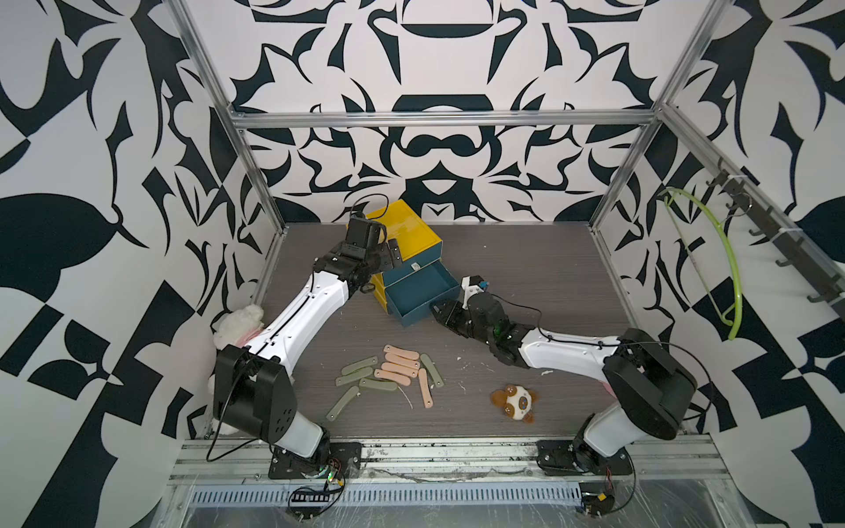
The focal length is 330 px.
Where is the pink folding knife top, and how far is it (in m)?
(399, 350), 0.913 m
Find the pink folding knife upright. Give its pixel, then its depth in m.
(427, 395), 0.849 m
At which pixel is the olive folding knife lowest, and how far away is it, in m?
(346, 397), 0.840 m
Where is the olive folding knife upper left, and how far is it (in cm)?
(350, 367), 88.5 cm
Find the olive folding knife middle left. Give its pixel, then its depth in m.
(366, 372), 0.877 m
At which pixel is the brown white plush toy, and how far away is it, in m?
(517, 401), 0.809 m
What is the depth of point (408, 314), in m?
0.83
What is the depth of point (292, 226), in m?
1.22
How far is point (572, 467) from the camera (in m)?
0.74
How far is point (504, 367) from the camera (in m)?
0.90
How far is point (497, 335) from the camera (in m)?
0.68
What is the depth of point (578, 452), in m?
0.67
